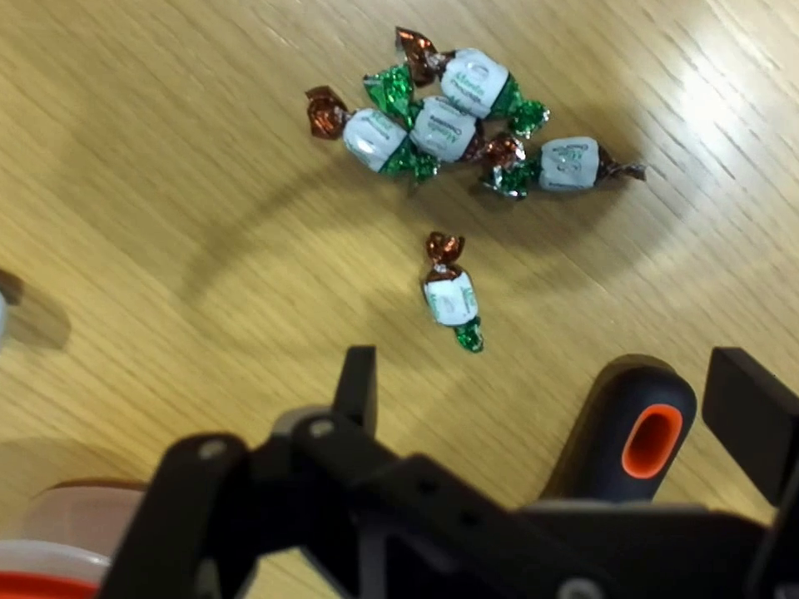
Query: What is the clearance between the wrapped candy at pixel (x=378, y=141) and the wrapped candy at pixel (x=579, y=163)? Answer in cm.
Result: ~2.0 centimeters
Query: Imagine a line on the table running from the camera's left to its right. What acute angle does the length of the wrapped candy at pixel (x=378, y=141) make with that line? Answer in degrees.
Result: ~30 degrees
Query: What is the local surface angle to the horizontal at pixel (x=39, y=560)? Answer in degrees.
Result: ~80 degrees
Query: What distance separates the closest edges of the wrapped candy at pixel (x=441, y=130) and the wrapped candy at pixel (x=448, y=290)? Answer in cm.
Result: ~3.3 centimeters
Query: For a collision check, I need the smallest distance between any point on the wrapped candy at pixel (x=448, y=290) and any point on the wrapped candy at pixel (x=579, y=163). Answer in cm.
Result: ~2.7 centimeters
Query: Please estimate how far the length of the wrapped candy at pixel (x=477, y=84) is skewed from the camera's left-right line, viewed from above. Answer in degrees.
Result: ~24 degrees
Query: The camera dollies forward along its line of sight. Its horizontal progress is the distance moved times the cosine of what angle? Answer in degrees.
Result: ~65 degrees
